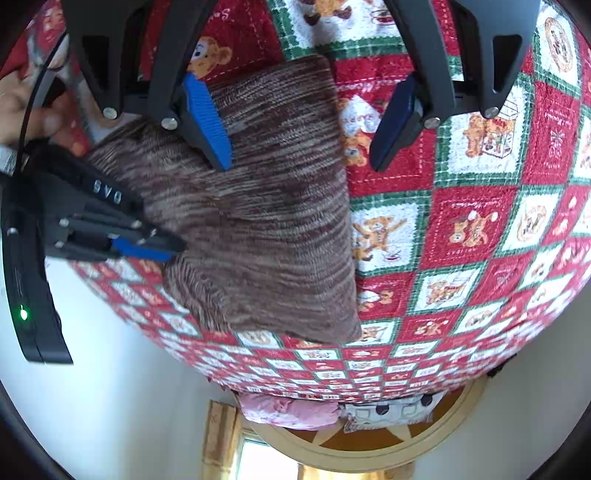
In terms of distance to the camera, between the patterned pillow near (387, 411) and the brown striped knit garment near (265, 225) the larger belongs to the patterned pillow.
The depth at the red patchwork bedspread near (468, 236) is 18cm.
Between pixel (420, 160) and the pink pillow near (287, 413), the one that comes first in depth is pixel (420, 160).
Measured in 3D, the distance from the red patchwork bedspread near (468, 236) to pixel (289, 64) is 21cm.
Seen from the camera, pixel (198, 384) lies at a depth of 150cm.
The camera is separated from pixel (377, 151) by 10cm.
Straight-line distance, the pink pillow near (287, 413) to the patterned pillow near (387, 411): 57cm.
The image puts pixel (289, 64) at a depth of 9cm.
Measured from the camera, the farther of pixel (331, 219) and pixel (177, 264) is pixel (177, 264).
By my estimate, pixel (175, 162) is 12cm from the camera.
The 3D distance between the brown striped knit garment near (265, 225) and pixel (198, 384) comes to 215cm.
